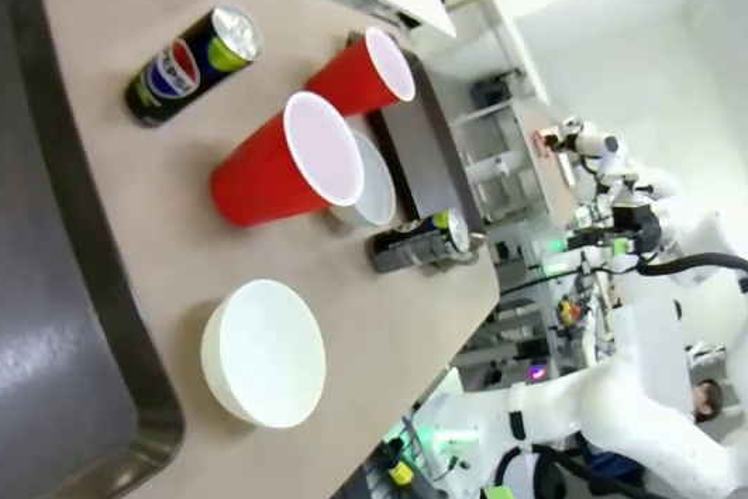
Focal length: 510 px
The red cup at pixel (x=297, y=167): how long, in centimeters?
From one end to the other, the red cup at pixel (x=297, y=167) is roughly 12.3 cm.
Need to know the nearer one: the can at pixel (x=223, y=44) or the red cup at pixel (x=297, y=167).
Comparing the can at pixel (x=223, y=44) and the red cup at pixel (x=297, y=167), the smaller distance from the camera belongs to the can.
